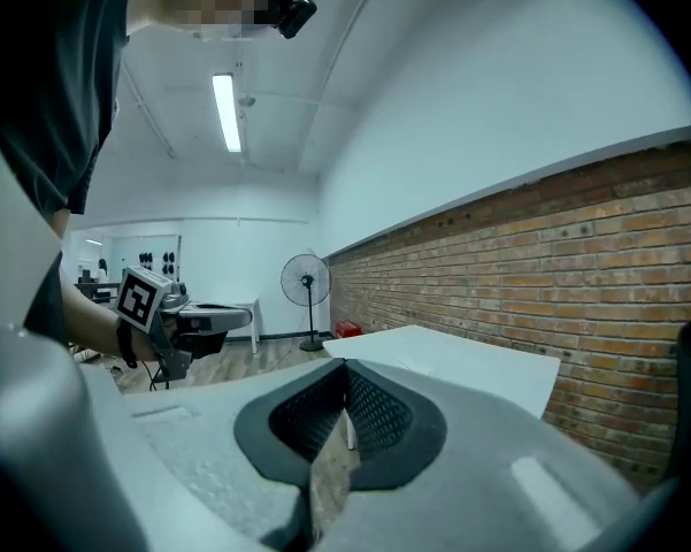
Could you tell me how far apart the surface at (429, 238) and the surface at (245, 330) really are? ~2.98 m.
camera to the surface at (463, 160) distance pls ~0.65 m.
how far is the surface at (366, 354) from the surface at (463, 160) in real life ~1.01 m.
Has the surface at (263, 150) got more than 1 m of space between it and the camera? Yes.
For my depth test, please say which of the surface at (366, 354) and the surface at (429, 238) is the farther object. The surface at (429, 238).
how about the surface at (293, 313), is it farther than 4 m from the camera No.
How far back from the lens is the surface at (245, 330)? ~2.65 m.
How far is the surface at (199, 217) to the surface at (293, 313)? ~2.37 m.
